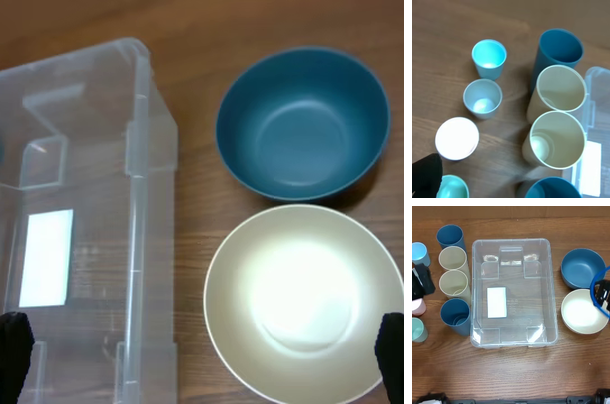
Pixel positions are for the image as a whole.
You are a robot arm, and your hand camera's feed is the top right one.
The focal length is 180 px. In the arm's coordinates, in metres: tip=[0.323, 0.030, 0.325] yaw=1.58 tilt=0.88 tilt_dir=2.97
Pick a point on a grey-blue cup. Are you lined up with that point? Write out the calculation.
Grey-blue cup: at (482, 98)
Spot straight below the gripper: (499, 172)
Offset right in the image: about -0.053 m
Offset up in the image: about 0.167 m
Image right, in the arm's axes = (cos(yaw), sin(yaw)) = (cos(1.58), sin(1.58)) = (-0.009, 1.000)
Image up, in the arm's axes = (-sin(yaw), cos(yaw)) = (-1.000, -0.009)
Move = offset right * image right + offset up * image up = -0.053 * (-0.009, 1.000) + 0.167 * (-1.000, -0.009) = (-0.167, -0.055) m
Target = tip + move = (0.323, 0.030) + (-0.167, -0.055) = (0.156, -0.025) m
Distance to move = sqrt((-0.167)^2 + (-0.055)^2) = 0.176 m
Lined up (within 0.02 m)? 0.176 >= 0.02, so no
